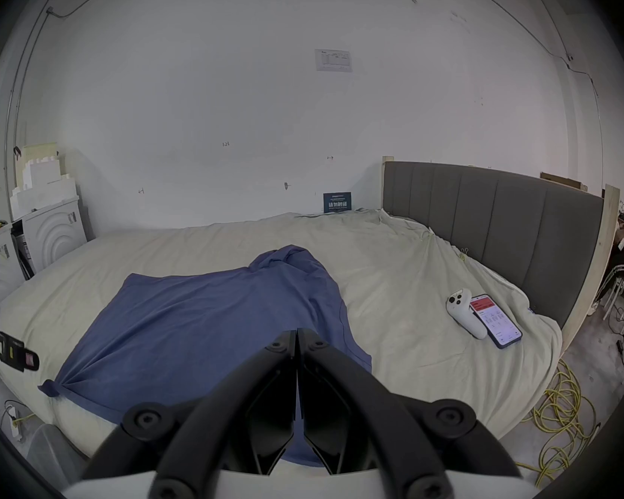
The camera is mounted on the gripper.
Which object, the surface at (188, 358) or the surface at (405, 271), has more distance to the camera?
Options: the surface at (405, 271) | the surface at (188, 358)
the surface at (405, 271)
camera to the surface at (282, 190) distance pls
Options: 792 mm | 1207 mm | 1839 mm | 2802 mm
1207 mm
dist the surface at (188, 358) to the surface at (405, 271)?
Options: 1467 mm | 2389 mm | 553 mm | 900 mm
553 mm
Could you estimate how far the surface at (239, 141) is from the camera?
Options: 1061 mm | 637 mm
1061 mm
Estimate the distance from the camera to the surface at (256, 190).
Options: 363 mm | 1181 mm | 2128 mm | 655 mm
1181 mm
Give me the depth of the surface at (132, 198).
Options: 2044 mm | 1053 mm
1053 mm
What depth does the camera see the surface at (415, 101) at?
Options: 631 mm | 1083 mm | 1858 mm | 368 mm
1083 mm
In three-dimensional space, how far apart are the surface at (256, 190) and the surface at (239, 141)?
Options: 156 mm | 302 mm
302 mm
